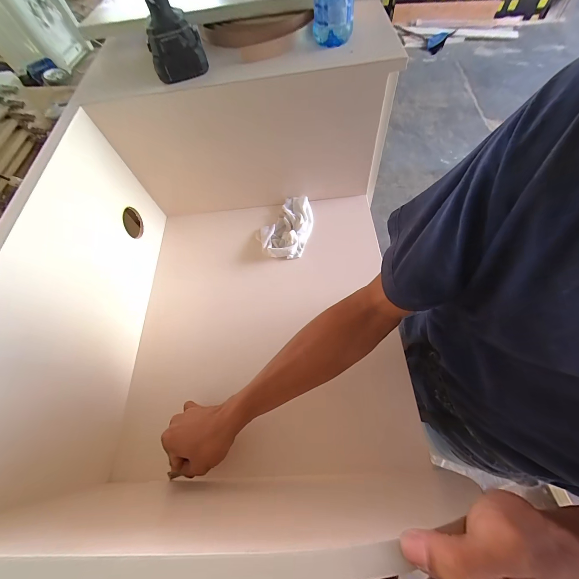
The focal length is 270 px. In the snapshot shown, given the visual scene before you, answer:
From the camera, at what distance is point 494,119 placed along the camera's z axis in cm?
196.9

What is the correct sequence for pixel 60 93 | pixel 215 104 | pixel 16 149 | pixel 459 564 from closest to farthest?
pixel 459 564 < pixel 215 104 < pixel 16 149 < pixel 60 93

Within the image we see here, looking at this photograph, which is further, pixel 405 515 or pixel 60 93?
pixel 60 93

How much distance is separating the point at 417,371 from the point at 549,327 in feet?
1.085

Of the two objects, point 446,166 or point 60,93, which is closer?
point 60,93

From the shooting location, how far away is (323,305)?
2.369 feet

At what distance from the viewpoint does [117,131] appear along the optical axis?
487 millimetres

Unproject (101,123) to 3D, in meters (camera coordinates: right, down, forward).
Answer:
(-0.331, -0.292, 0.469)

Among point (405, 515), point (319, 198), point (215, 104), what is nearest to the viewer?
point (405, 515)

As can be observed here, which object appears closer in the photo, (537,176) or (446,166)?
(537,176)

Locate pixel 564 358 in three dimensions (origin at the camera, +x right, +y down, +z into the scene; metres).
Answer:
(0.218, 0.055, 0.211)

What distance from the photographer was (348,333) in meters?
0.353

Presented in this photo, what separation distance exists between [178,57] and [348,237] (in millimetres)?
478

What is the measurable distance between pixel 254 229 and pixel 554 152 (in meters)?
0.556

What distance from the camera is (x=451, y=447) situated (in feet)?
1.599

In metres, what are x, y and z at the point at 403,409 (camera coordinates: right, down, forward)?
(0.190, 0.199, 0.449)

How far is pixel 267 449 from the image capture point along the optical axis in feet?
1.438

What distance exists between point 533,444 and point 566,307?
19.1 centimetres

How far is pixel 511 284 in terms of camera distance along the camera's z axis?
0.721 ft

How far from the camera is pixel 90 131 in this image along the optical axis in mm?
472

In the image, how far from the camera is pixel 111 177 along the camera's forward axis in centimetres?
54.4

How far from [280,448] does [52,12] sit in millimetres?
2134

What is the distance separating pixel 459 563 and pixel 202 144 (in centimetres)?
66.1
